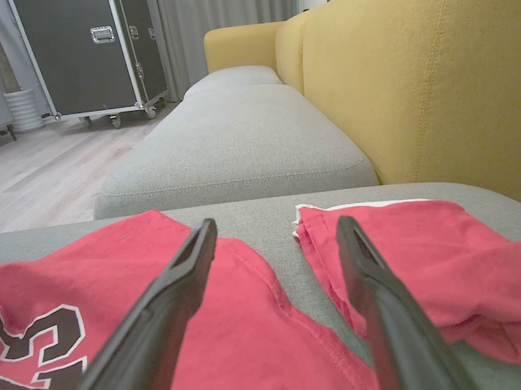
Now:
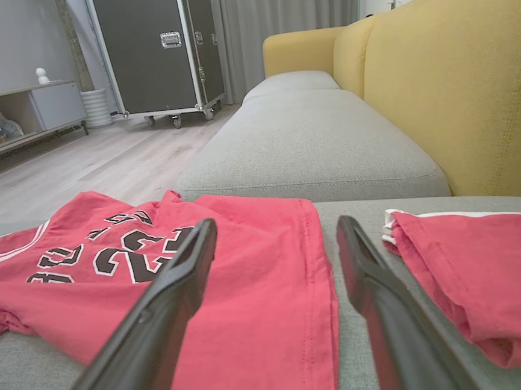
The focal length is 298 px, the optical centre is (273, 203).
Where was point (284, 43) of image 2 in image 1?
[225, 38]
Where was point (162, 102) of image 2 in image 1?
[98, 101]
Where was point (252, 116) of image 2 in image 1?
[187, 113]
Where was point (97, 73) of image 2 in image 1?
[22, 72]
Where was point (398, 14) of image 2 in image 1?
[328, 8]
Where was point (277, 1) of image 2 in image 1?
out of view
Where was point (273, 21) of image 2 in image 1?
[214, 15]
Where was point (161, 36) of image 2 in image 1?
[92, 31]
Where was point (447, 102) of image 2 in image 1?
[371, 94]
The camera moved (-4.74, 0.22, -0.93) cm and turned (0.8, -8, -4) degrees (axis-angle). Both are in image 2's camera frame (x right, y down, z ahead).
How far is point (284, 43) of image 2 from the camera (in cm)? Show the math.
In image 1: (225, 38)
Lens distortion: small
Without the rotation = (225, 38) rotated by (-0.8, 8, 4) degrees = (278, 44)
Disparity in x = 278 − 284 = -6 px, too small to triangulate
Depth ≈ 243.3 cm
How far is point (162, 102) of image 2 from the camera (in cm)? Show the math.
In image 1: (98, 101)
Lens distortion: small
Without the rotation = (98, 101) rotated by (-0.8, 8, 4) degrees = (157, 102)
Disparity in x = 157 − 162 = -5 px, too small to triangulate
Depth ≈ 245.5 cm
